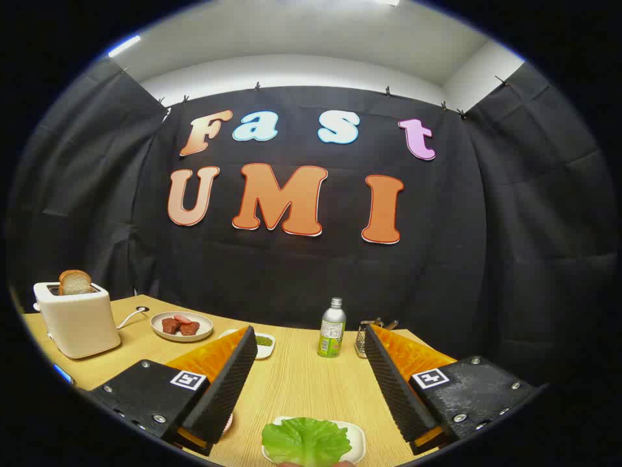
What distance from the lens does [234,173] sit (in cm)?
87.5

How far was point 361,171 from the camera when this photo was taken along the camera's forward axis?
80.4 centimetres

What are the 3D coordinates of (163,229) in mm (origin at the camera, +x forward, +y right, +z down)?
(923, -773, -35)

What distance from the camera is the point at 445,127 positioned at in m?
0.770

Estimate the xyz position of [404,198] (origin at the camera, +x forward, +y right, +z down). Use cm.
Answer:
(77.8, 37.1, -16.1)

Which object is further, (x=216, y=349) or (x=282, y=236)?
(x=282, y=236)

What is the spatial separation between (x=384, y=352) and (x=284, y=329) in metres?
0.650

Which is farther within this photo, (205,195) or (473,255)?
(205,195)

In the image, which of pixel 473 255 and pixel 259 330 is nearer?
pixel 259 330

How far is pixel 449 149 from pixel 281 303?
1.091 m

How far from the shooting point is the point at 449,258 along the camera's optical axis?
731 mm

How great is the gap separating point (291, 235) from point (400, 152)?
615 millimetres

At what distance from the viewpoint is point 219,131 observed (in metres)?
0.911

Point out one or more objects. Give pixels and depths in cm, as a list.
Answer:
- counter (306, 389): 31.8 cm

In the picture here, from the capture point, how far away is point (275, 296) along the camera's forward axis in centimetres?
81.6

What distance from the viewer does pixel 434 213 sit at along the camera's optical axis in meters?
0.757

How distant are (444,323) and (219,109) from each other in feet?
5.529

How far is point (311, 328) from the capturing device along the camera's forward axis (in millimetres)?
785
